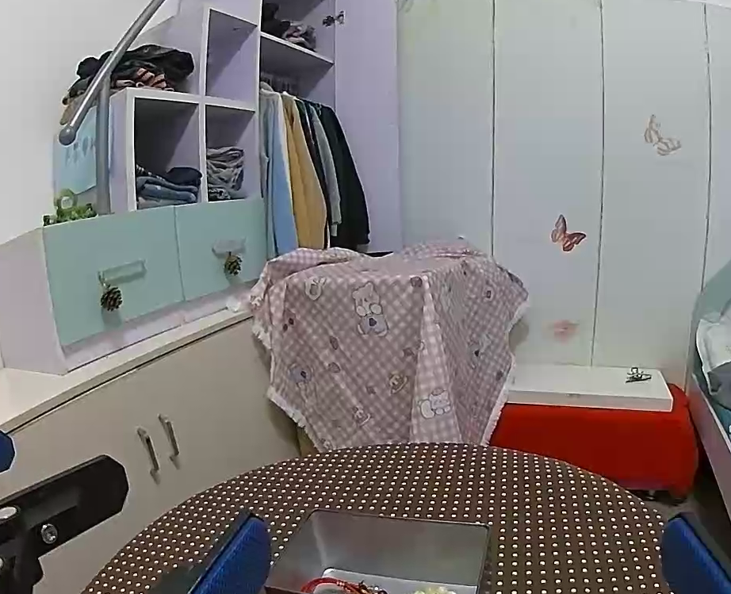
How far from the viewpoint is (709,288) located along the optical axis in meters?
1.43

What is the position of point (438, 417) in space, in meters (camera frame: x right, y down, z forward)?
(0.165, 0.276, 1.094)

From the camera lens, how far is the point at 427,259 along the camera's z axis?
4.750ft

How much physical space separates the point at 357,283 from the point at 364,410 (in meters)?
0.32

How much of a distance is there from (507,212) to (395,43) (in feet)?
2.58

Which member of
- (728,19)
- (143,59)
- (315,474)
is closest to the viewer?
(315,474)

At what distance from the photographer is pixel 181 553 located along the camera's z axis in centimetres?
41.0

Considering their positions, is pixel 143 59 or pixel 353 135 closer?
pixel 143 59

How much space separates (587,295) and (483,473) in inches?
52.96

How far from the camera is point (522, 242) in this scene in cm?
171.7

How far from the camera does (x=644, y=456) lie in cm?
131.4

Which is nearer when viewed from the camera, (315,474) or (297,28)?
(315,474)

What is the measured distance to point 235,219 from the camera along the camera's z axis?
1.34 m

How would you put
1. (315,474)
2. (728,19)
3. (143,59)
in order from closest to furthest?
(315,474) → (143,59) → (728,19)

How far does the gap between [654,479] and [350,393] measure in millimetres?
1027

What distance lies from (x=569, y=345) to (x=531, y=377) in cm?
22.9

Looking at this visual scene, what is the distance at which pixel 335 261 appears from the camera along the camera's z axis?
4.858 ft

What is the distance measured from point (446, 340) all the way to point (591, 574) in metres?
0.85

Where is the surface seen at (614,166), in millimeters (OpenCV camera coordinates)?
(843, -490, 1527)

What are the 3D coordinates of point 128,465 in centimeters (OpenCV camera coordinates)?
(-49.6, 30.9, 87.0)

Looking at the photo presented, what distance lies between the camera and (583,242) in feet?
5.33

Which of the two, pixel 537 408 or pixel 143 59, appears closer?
pixel 143 59

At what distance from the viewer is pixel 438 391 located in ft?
3.62
